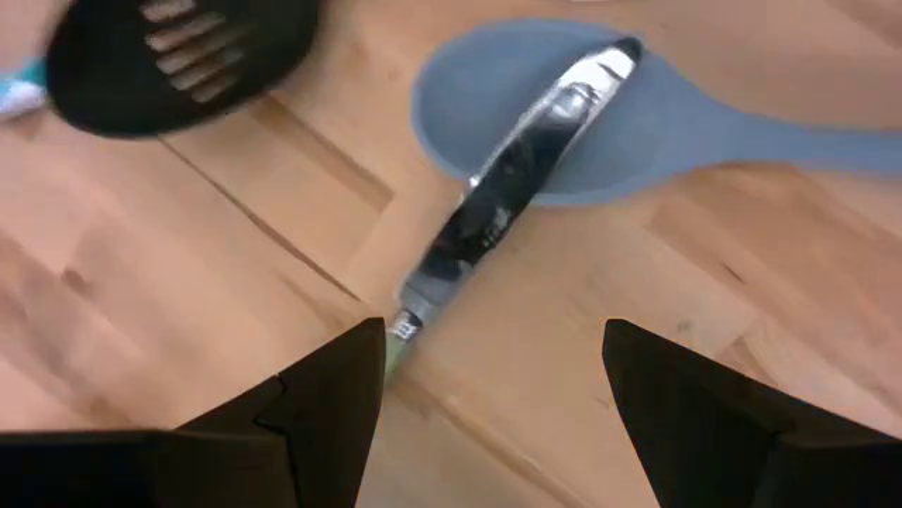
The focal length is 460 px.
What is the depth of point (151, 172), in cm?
19.6
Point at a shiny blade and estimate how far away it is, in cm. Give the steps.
Position in the image: (515, 178)
Edge pixels: (472, 175), (520, 213)
Size in pixels = sqrt((520 - 472)^2 + (213 - 175)^2) = 61 px
Physical size: about 2.0 cm
Distance from the camera = focal length * physical size / size in pixels = 460 * 2.0 / 61 = 15.1 cm
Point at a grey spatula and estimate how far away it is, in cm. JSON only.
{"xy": [636, 127], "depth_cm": 13.8}
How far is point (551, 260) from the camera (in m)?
0.17
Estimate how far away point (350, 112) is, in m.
0.17
